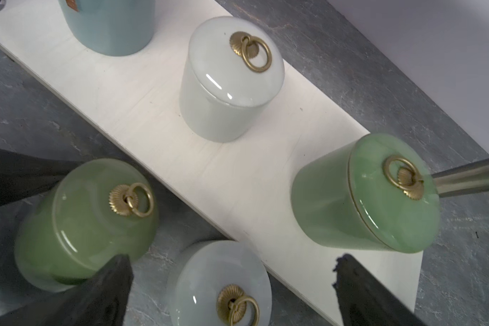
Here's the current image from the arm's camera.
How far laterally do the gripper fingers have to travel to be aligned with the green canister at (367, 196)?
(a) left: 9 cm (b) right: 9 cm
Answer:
(b)
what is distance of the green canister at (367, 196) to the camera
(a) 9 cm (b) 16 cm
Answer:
(b)
